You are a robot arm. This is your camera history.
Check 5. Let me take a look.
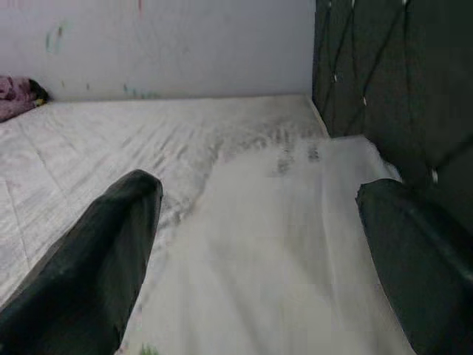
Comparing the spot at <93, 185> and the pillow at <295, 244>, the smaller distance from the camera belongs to the pillow at <295, 244>.
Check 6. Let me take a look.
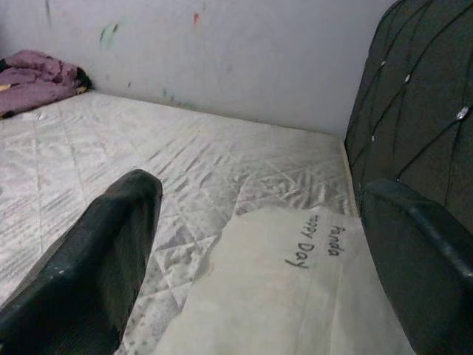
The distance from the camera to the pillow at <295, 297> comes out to 34.9 centimetres.
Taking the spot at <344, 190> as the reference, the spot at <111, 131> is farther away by 21.7 centimetres.
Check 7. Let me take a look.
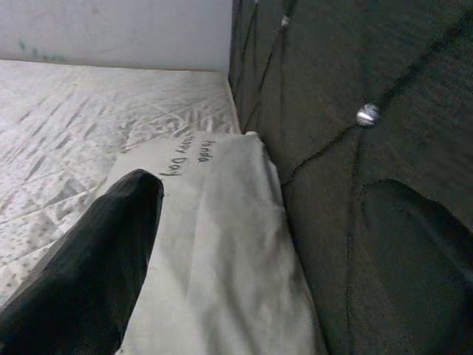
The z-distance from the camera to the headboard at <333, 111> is 31.2 centimetres.
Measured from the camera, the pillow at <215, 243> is 33.4 centimetres away.
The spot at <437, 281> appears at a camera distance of 6.6 centimetres.
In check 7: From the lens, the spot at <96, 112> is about 92.9 centimetres away.
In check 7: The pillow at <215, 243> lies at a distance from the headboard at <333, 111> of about 19.0 centimetres.
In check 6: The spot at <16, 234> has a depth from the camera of 62.1 centimetres.
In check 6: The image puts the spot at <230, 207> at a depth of 77.3 centimetres.
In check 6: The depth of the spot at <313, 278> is 37.6 centimetres.
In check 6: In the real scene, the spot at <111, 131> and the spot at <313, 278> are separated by 96.7 centimetres, point to point.
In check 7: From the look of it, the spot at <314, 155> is 35.9 centimetres from the camera.
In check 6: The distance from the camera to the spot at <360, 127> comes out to 99.6 centimetres.
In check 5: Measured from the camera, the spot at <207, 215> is 34.0 centimetres away.
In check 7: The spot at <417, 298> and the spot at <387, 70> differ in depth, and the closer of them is the spot at <417, 298>.
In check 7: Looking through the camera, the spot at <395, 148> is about 21.6 centimetres away.
